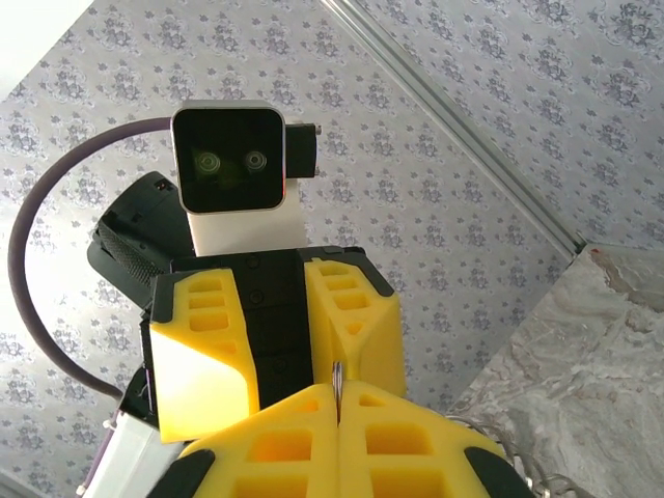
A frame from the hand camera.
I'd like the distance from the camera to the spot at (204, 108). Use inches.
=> Around 6.1 in.
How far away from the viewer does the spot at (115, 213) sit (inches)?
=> It's roughly 8.8 in from the lens.
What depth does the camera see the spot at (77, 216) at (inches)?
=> I'd say 26.9 in.
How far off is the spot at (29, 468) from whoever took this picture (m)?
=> Maybe 0.715 m.
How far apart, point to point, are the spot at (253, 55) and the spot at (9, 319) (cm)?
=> Roughly 61.5 cm in a straight line.
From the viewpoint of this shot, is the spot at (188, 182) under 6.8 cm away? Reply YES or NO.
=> NO
